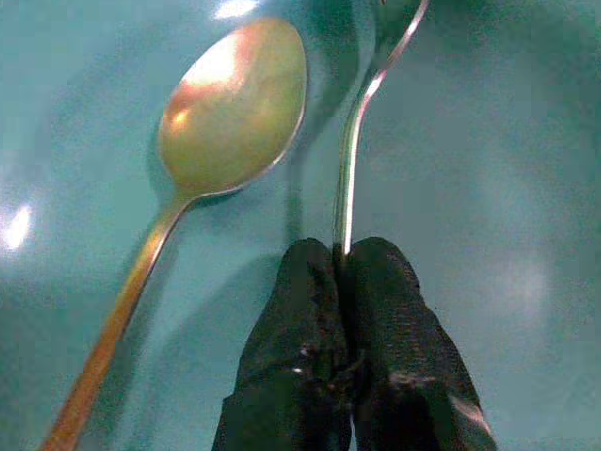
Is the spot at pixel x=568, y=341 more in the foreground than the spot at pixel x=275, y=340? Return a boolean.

False

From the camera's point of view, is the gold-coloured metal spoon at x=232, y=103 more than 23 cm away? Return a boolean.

False

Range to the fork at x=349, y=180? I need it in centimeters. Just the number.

10

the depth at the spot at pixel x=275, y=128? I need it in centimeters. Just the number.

11

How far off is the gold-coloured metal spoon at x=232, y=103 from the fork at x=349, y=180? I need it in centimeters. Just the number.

4

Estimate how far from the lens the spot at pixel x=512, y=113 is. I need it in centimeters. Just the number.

11

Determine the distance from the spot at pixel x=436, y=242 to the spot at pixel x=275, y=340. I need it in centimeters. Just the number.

6

